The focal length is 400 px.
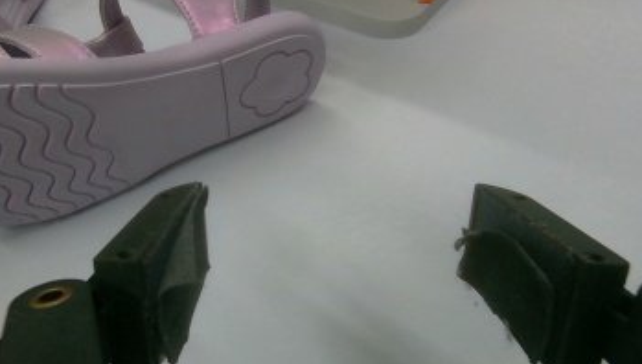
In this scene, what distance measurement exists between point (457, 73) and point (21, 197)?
21.9cm

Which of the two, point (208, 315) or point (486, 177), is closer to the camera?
point (208, 315)

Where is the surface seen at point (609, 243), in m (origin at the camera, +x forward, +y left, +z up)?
(0.162, -0.113, -0.024)

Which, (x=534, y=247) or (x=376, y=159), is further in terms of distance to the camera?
(x=376, y=159)

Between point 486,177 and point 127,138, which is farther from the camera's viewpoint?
point 486,177

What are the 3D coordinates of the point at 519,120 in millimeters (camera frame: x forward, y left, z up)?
(205, -99, 31)

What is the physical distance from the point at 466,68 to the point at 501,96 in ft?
0.090

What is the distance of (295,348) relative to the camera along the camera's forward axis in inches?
5.35

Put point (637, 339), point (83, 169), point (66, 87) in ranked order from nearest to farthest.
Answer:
point (637, 339) → point (66, 87) → point (83, 169)

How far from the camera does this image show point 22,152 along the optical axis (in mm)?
132

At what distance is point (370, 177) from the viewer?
182mm

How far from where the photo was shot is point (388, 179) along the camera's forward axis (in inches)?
7.15

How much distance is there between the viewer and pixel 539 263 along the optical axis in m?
0.075

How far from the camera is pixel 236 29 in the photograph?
6.18 inches

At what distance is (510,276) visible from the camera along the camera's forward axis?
0.081 m

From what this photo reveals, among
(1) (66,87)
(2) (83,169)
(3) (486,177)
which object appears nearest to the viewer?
(1) (66,87)

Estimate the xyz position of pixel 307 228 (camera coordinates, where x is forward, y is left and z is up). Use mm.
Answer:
(165, 6, -19)

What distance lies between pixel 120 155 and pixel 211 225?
0.151 ft

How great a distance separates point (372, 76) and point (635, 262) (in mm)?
146

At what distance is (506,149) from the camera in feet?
0.633

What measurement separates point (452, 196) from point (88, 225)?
156mm

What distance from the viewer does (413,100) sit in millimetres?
215

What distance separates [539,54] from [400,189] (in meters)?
0.137
